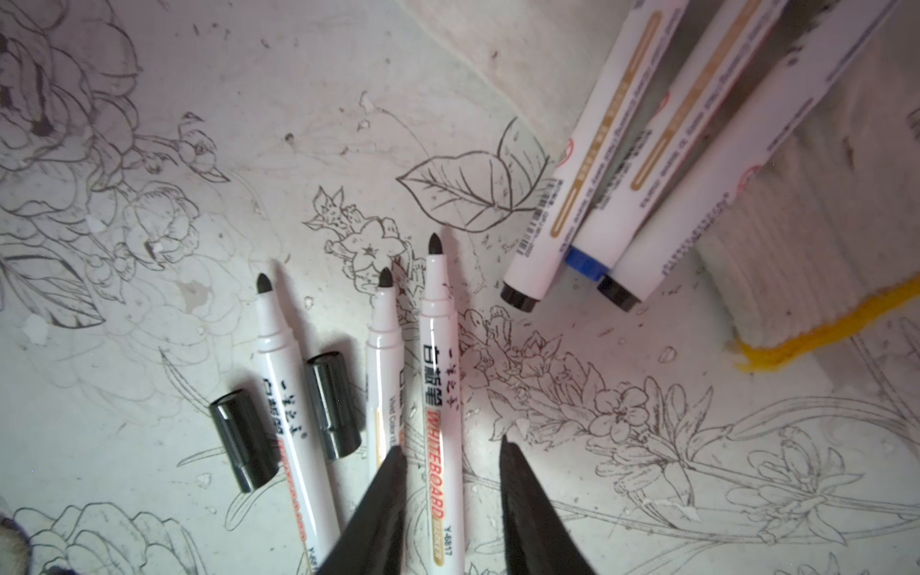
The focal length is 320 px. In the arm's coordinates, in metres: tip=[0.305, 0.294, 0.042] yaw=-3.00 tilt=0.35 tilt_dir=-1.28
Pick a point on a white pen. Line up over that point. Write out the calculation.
White pen: at (279, 352)
Spot straight below the gripper: (457, 426)
Gap right in the picture ≈ -0.063 m
Gap up in the picture ≈ 0.024 m
Picture right, in the arm's axes = (cos(yaw), sin(yaw)) = (cos(-3.00), sin(-3.00)) = (-0.990, -0.141)
Picture up, in the arm's axes = (-sin(yaw), cos(yaw)) = (0.141, -0.990)
Move = gap right × picture right + gap up × picture up = -0.063 × (-0.990, -0.141) + 0.024 × (0.141, -0.990) = (0.066, -0.015) m
Goal = tip + move = (0.305, 0.294) + (0.066, -0.015) = (0.371, 0.279) m
Length of the move = √(0.066² + (-0.015)²) = 0.068 m
Lined up before moving (within 0.02 m)? 0.068 ≥ 0.02, so no
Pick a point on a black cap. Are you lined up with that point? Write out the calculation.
Black cap: at (237, 422)
Spot straight below the gripper: (457, 426)
Gap right in the picture ≈ -0.082 m
Gap up in the picture ≈ -0.001 m
Picture right, in the arm's axes = (cos(yaw), sin(yaw)) = (cos(-3.00), sin(-3.00)) = (-0.990, -0.141)
Picture up, in the arm's axes = (-sin(yaw), cos(yaw)) = (0.141, -0.990)
Move = gap right × picture right + gap up × picture up = -0.082 × (-0.990, -0.141) + (-0.001) × (0.141, -0.990) = (0.081, 0.013) m
Goal = tip + move = (0.305, 0.294) + (0.081, 0.013) = (0.386, 0.307) m
Length of the move = √(0.081² + 0.013²) = 0.082 m
Lined up (within 0.02 m)? 0.082 ≥ 0.02, so no
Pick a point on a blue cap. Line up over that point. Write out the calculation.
Blue cap: at (580, 260)
Spot straight below the gripper: (457, 426)
Gap right in the picture ≈ 0.037 m
Gap up in the picture ≈ 0.056 m
Picture right, in the arm's axes = (cos(yaw), sin(yaw)) = (cos(-3.00), sin(-3.00)) = (-0.990, -0.141)
Picture up, in the arm's axes = (-sin(yaw), cos(yaw)) = (0.141, -0.990)
Move = gap right × picture right + gap up × picture up = 0.037 × (-0.990, -0.141) + 0.056 × (0.141, -0.990) = (-0.029, -0.061) m
Goal = tip + move = (0.305, 0.294) + (-0.029, -0.061) = (0.276, 0.233) m
Length of the move = √((-0.029)² + (-0.061)²) = 0.068 m
Lined up before moving (within 0.02 m)? 0.068 ≥ 0.02, so no
